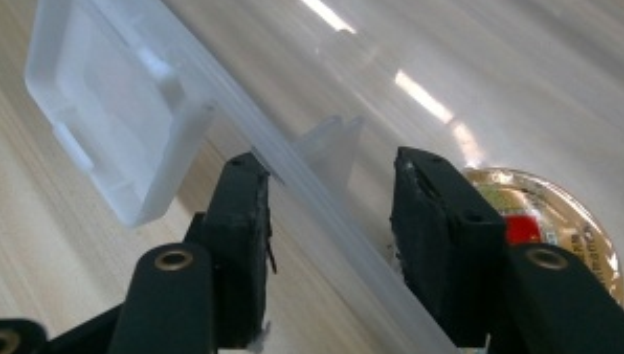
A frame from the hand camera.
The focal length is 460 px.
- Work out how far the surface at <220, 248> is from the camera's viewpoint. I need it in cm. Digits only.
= 7.4
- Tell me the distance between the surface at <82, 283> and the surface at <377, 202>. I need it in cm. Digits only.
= 11.9
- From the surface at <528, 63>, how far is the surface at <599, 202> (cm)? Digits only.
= 6.5
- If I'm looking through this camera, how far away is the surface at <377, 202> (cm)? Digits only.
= 18.2
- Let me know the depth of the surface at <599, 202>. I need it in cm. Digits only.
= 18.1
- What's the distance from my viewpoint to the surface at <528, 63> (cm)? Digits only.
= 20.2
